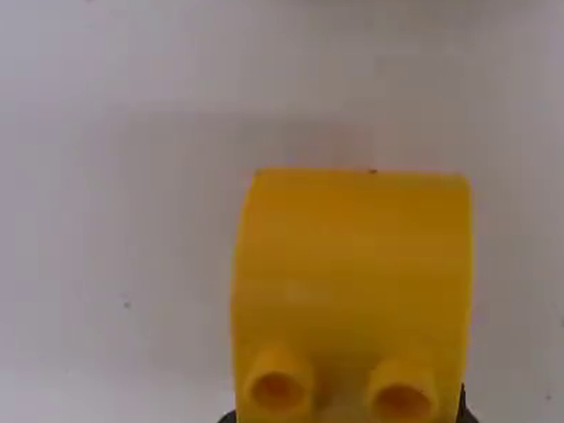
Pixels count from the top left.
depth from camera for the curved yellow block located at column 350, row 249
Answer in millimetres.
74 millimetres.
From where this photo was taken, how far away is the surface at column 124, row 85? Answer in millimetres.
109 millimetres.
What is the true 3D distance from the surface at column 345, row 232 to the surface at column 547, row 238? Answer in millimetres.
48 millimetres.
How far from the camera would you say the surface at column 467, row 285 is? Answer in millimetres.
70 millimetres.
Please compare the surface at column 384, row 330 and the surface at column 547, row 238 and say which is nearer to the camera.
The surface at column 384, row 330.
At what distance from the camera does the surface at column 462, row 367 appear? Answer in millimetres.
71 millimetres.
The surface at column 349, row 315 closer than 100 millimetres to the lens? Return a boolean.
True
